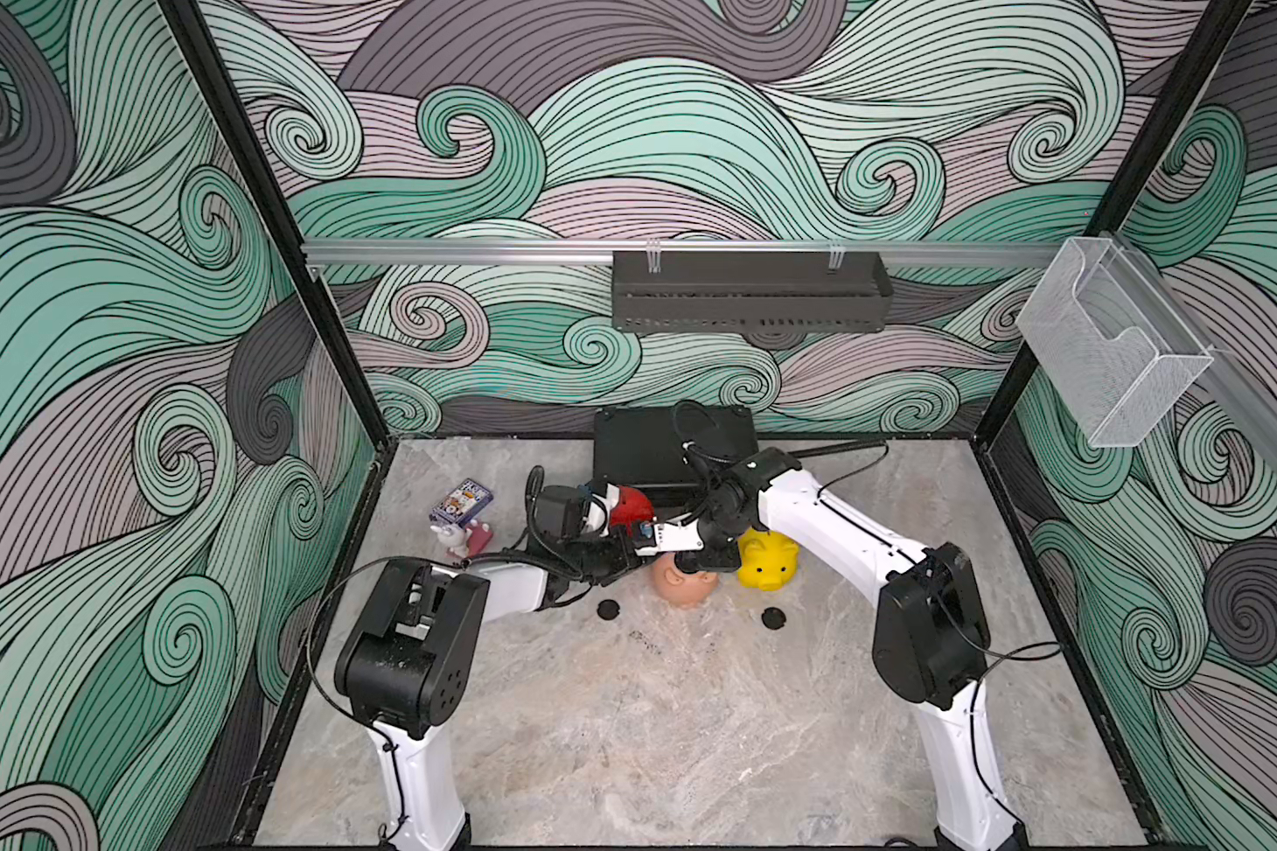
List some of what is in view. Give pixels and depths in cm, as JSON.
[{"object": "clear plastic holder", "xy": [1091, 327], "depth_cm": 84.1}, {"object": "card box", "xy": [461, 505], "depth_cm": 110.5}]
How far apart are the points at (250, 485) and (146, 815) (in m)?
0.410
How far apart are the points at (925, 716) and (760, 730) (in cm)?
31.9
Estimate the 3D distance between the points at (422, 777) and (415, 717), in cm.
9.5
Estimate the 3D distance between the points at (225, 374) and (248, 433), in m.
0.088
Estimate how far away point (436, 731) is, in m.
0.550
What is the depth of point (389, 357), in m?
1.159
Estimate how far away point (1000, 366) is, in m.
1.161
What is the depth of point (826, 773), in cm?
83.9
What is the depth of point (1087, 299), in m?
0.959
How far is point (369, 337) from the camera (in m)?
1.117
